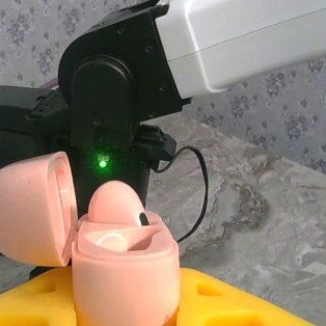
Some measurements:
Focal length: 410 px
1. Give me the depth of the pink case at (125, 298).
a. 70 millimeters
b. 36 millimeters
a. 70 millimeters
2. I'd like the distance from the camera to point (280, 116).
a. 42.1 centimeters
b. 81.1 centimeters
b. 81.1 centimeters
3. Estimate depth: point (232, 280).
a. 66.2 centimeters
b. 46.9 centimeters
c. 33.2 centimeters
b. 46.9 centimeters
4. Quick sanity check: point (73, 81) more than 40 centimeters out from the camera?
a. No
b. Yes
a. No
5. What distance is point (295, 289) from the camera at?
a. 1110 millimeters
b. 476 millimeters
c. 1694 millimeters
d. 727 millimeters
b. 476 millimeters
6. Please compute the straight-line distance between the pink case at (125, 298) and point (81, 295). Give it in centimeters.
0.8 centimeters
